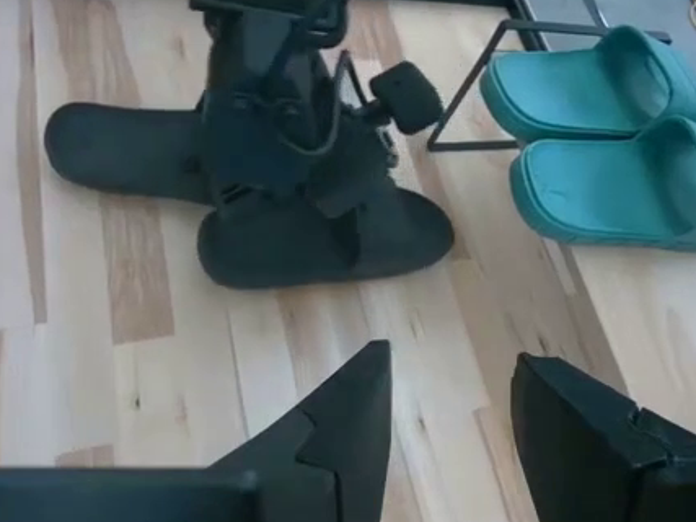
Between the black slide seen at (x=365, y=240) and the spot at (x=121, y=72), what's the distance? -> The spot at (x=121, y=72) lies at a distance from the black slide seen at (x=365, y=240) of about 11.9 inches.
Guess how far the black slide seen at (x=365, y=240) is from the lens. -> The black slide seen at (x=365, y=240) has a depth from the camera of 18.6 inches.
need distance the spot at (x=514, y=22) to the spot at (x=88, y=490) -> Between the spot at (x=514, y=22) and the spot at (x=88, y=490), the distance is 19.5 inches.
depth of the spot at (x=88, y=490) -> The spot at (x=88, y=490) appears at a camera distance of 1.5 inches.
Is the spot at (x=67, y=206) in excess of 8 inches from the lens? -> Yes.
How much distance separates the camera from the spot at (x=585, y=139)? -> Measured from the camera, the spot at (x=585, y=139) is 16.8 inches away.
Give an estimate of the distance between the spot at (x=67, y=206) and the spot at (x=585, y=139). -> A straight line from the spot at (x=67, y=206) to the spot at (x=585, y=139) would be 17.5 inches long.
